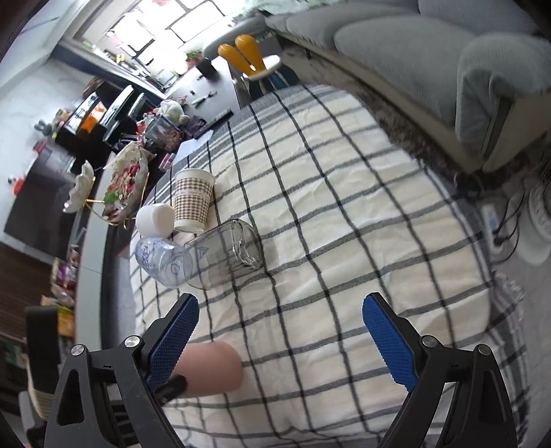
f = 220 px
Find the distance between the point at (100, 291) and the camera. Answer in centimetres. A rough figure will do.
120 centimetres
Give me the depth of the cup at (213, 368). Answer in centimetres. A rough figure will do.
20 centimetres
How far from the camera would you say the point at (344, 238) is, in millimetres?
244 millimetres
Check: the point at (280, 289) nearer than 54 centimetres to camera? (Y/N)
Y
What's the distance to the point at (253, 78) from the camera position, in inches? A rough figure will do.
43 inches
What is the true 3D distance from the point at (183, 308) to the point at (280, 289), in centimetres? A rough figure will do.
17 centimetres
